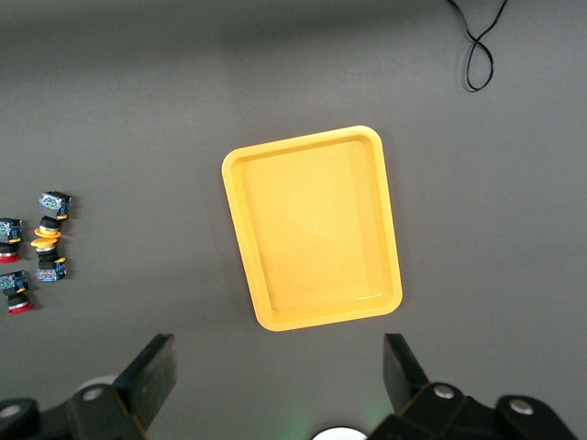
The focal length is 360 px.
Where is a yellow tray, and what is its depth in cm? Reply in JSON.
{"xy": [308, 196], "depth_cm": 62.2}
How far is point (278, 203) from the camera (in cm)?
62.6
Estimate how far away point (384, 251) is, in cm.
62.5
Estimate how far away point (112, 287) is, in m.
0.678
